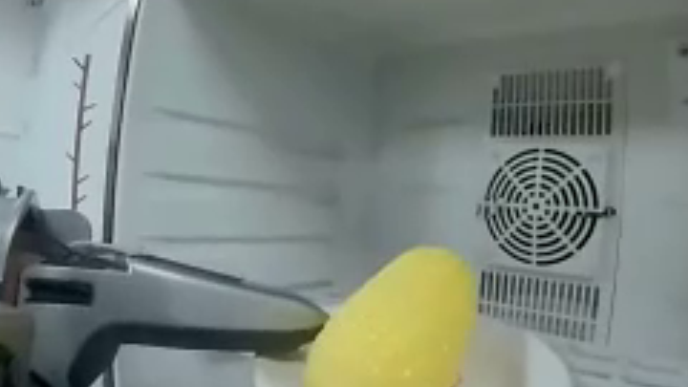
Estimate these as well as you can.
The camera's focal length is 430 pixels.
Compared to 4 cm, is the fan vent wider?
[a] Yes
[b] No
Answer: a
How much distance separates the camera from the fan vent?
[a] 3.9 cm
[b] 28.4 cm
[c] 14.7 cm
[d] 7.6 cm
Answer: b
